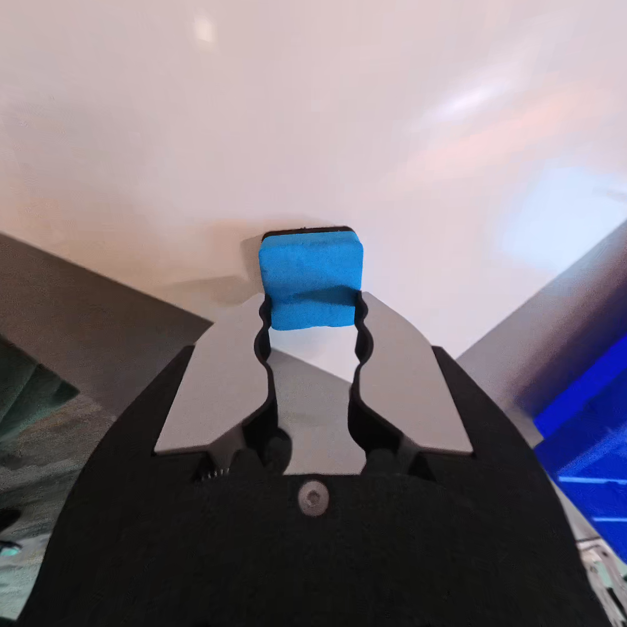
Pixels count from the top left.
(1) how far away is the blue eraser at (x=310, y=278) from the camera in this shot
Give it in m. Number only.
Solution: 0.131
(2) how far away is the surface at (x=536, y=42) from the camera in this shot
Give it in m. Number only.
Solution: 0.105
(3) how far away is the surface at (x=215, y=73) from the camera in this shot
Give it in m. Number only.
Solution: 0.104
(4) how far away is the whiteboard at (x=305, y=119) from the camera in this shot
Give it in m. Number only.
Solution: 0.114
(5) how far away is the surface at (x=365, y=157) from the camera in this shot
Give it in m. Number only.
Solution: 0.123
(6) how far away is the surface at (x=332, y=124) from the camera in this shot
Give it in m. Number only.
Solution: 0.116
